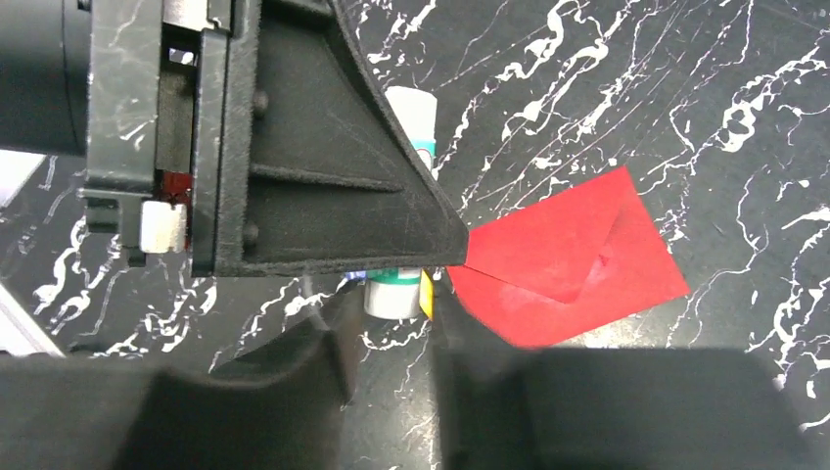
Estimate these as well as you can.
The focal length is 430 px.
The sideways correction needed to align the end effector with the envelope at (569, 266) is 5.1 inches to the right.
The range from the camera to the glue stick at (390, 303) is 5.5 inches.
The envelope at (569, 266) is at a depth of 13.2 inches.
